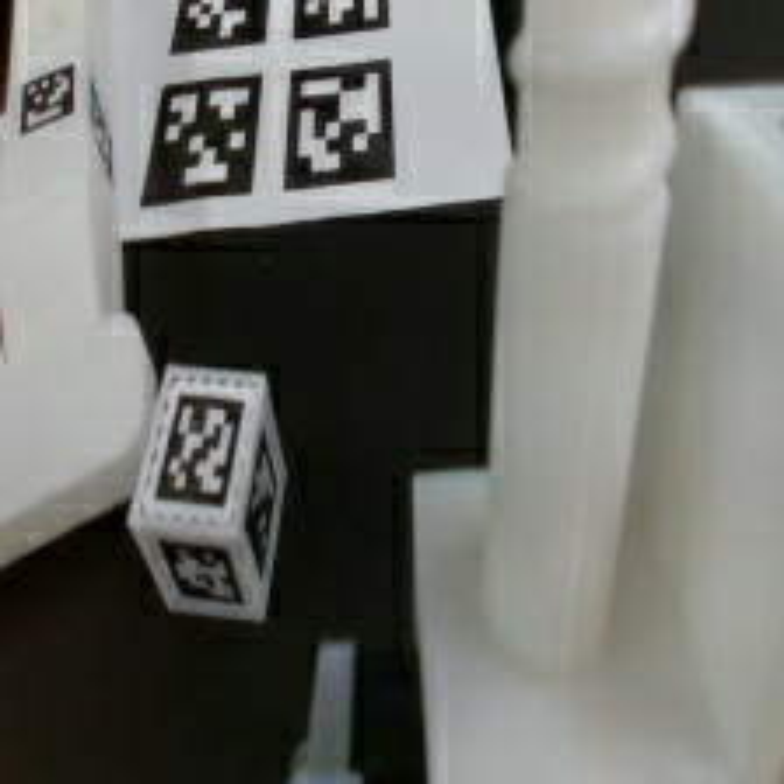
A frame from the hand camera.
1. Taking image rows numbered from the top, is the row of the white block at (208, 502) minus the row of the square tag at (341, 120) positive or negative?
positive
2. Spin the picture a full turn in its own plane. Which side of the square tag at (341, 120) is the white block at (208, 502) on then, left or right?
left
3. If I tell someone standing where the camera is to look right of the square tag at (341, 120) to find the white block at (208, 502), is that correct advice?
no
4. Does reaching the white block at (208, 502) with the camera take a longer move than reaching the square tag at (341, 120)?
no
5. If a flash went off at the camera, which object would its light reach last, the square tag at (341, 120) or the white block at (208, 502)?
the square tag
